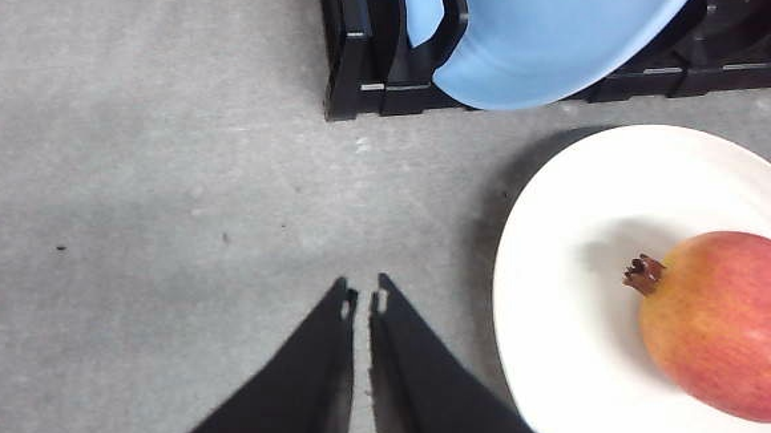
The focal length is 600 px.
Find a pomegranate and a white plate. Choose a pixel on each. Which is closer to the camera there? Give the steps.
Pomegranate: at (705, 318), depth: about 24.6 cm
White plate: at (628, 191), depth: about 33.0 cm
Depths: 24.6 < 33.0
Closer: pomegranate
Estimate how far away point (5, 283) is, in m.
0.27
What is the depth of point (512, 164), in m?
0.34
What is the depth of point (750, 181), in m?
0.33
